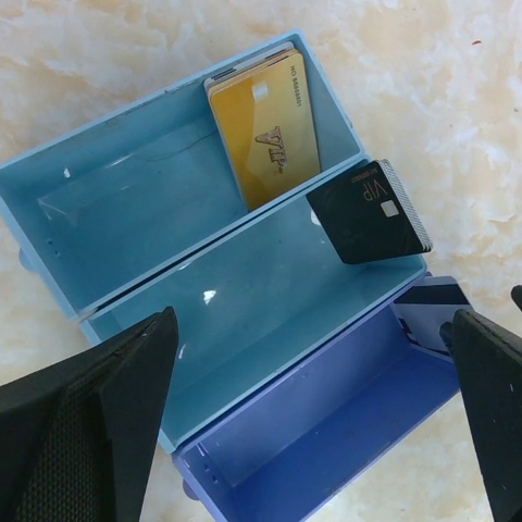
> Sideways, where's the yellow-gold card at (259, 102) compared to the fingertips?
Left by 1.1 in.
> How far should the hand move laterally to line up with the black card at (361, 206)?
Right by 1.1 in.
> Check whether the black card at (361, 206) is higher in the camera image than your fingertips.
Yes.
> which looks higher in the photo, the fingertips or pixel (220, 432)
The fingertips.
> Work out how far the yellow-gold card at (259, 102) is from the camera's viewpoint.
Approx. 9.8 in.
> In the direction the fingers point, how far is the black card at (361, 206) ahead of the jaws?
Approx. 4.6 in.
